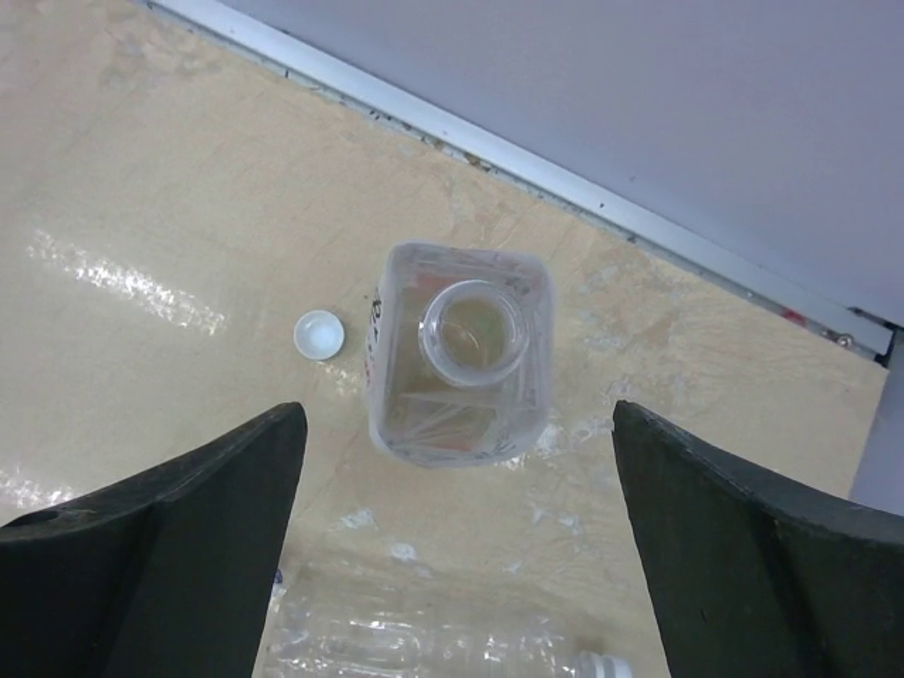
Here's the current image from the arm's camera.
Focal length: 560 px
**If you number the objects in this photo along a horizontal line so that the white cap located at (318, 331) gets a smaller number than the bottle located at (488, 399), do you start counting from the right or left?**
Left.

**Of the two ends of the x-interval covering the white cap located at (318, 331) and the bottle located at (488, 399), which, left or right, is set by the bottle located at (488, 399)?**
Right.

**If a depth cutoff kept only the closer of the white cap located at (318, 331) and the bottle located at (488, 399), would the white cap located at (318, 331) be kept?**
No.

**With view-space z negative in front of the camera, would the bottle located at (488, 399) or the white cap located at (318, 331) have a z of greater magnitude? Answer the white cap located at (318, 331) or the bottle located at (488, 399).**
The white cap.

